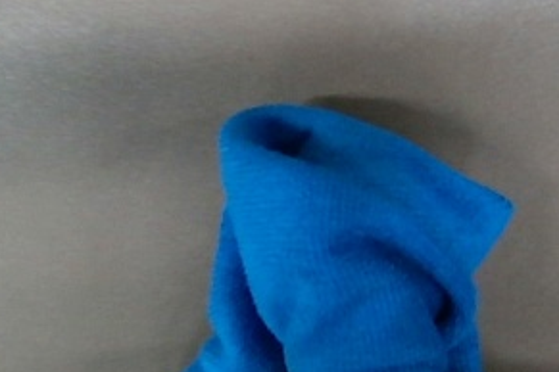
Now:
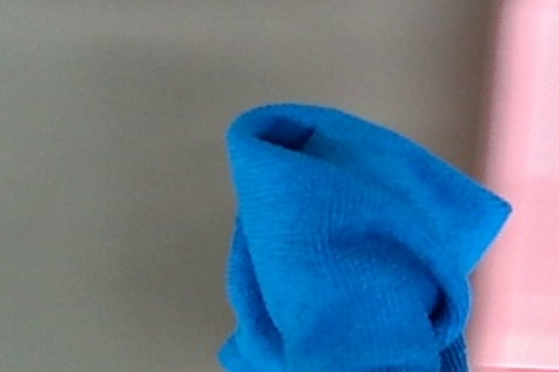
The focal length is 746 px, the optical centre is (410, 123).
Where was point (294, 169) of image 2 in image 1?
moved
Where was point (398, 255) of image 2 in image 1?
moved
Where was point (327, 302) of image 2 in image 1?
moved
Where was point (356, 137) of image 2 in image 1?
moved
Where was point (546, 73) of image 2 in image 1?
out of view
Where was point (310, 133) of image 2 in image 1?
moved
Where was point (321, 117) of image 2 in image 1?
moved
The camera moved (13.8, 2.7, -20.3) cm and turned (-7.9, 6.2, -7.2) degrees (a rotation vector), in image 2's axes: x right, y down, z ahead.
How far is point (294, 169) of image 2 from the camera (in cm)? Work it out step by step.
Match in image 1: it moved, so can't triangulate
Estimated depth ≈ 14.1 cm
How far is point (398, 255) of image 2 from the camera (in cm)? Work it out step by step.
Match in image 1: it moved, so can't triangulate
Estimated depth ≈ 13.6 cm
